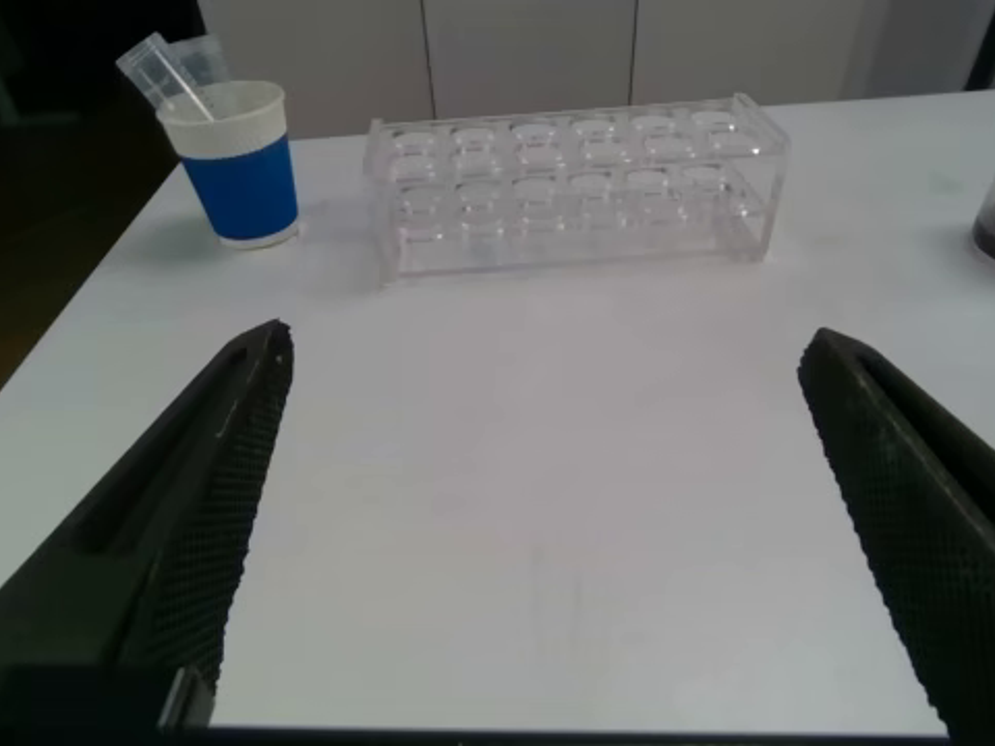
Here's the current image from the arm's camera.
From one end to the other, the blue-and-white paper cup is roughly 10.8 centimeters.
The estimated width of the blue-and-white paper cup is 6.3 centimeters.
